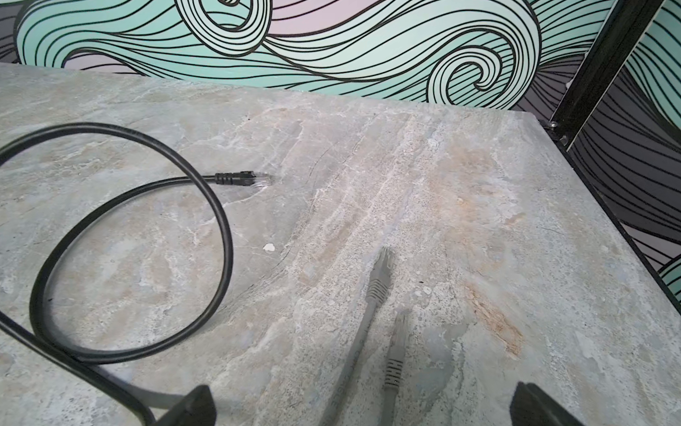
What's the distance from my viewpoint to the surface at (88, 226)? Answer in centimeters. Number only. 24.7
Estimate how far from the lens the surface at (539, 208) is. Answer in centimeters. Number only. 28.2
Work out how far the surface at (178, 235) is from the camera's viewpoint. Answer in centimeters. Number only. 24.5
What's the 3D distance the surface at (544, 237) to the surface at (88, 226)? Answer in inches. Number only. 14.7
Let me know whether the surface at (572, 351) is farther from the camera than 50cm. No
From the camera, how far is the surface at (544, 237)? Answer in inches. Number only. 10.1
